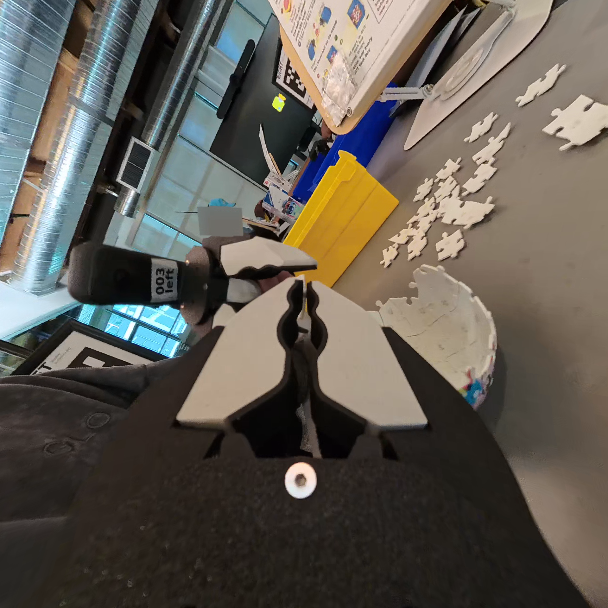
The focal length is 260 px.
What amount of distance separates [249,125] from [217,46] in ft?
7.00

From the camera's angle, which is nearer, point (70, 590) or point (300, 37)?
point (70, 590)

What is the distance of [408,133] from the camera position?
53.4 centimetres

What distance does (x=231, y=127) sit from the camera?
10.830ft

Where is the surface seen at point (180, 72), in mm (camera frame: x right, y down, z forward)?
(-1713, -3209, 3543)

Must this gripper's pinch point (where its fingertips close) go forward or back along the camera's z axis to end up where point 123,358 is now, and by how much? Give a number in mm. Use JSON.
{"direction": "forward", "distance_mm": 494}

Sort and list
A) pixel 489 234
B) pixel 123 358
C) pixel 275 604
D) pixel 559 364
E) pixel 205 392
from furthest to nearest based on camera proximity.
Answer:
pixel 123 358
pixel 489 234
pixel 559 364
pixel 205 392
pixel 275 604

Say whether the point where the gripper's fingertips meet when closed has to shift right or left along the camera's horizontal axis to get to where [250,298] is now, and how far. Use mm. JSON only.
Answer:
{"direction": "left", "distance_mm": 50}

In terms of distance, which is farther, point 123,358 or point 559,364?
point 123,358

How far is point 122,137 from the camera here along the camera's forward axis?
154.09 inches

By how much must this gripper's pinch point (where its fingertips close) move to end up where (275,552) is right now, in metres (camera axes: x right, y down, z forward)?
(-0.004, 0.050, -0.102)

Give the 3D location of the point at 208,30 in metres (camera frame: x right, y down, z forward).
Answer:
(-1.312, -3.775, 3.517)

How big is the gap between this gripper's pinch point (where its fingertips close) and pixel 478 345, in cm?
11.6

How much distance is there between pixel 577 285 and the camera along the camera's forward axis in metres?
0.15

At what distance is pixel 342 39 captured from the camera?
39.4 centimetres

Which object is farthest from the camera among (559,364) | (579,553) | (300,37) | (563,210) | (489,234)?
(300,37)

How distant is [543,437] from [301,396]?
0.28 meters

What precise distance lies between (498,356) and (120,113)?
16.335ft

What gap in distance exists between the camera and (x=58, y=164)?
2.58 metres

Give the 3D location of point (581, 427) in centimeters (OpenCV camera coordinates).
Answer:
(13.5, 6.0, 12.3)

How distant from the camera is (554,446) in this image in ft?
0.42

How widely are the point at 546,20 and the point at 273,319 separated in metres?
0.49

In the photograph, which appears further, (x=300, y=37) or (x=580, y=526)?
(x=300, y=37)

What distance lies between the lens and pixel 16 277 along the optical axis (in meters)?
2.87

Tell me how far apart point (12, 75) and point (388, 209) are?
9.956ft

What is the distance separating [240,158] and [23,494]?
3915 mm

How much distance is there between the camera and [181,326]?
491.8cm
